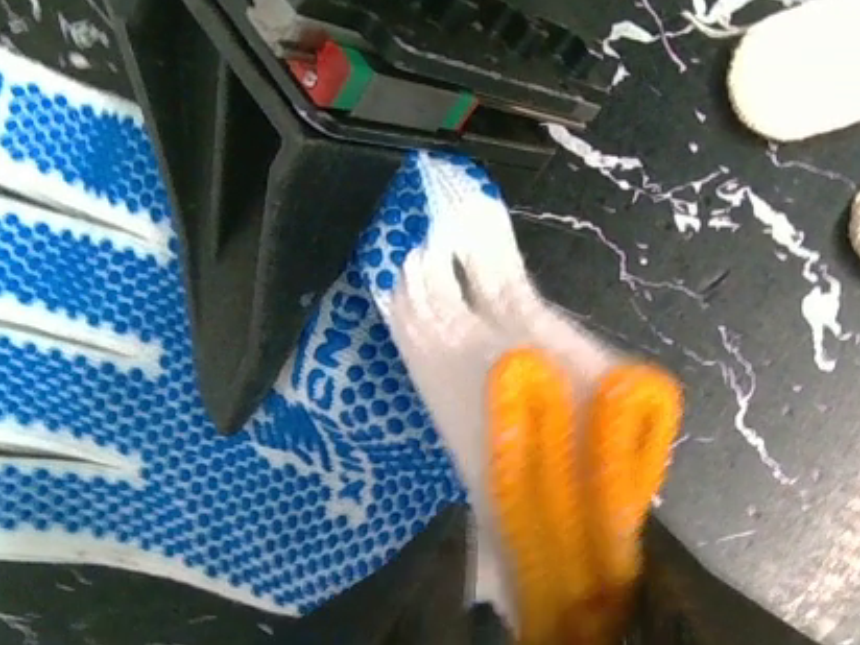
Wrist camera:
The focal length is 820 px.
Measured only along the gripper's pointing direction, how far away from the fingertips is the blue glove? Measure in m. 0.055 m
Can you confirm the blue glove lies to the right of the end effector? no
